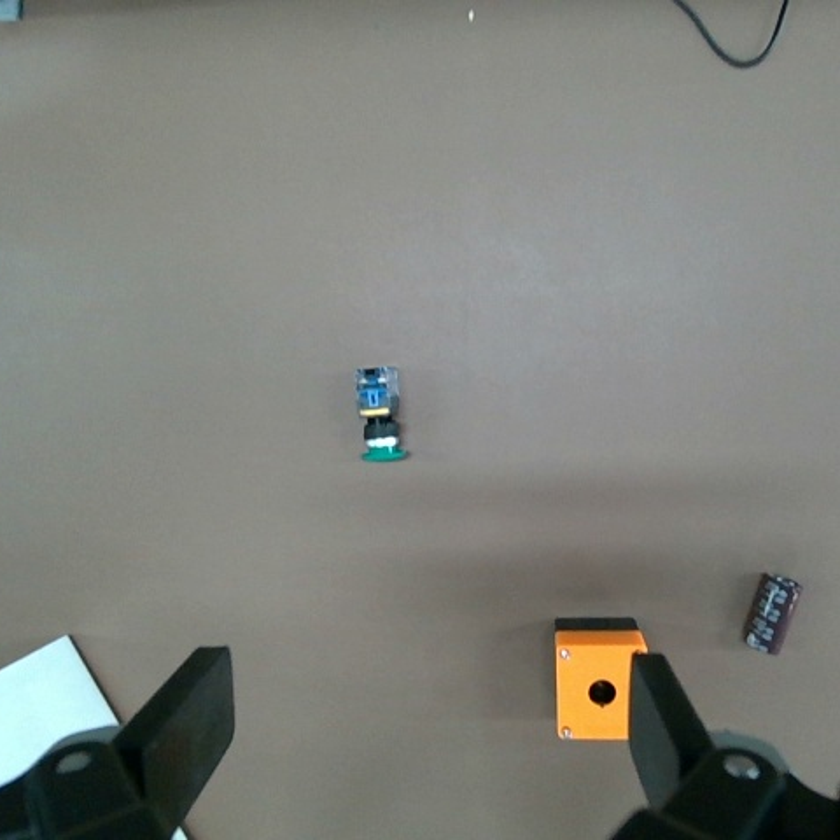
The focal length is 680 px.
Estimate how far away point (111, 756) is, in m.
0.112
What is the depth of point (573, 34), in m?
0.555
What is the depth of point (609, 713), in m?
0.540
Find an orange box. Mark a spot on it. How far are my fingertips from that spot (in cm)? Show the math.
Where the fingertips would meet: at (437, 669), depth ~ 16.4 cm
Orange box: at (595, 648), depth ~ 53.6 cm
Ahead = object depth - fingertip depth = 53.6 - 16.4 = 37.2 cm
Right of the fingertips ~ 10.1 cm
Down from the fingertips ~ 11.9 cm
Distance = sqrt(ahead**2 + right**2 + down**2) = sqrt(37.2**2 + 10.1**2 + 11.9**2) = 40.3 cm
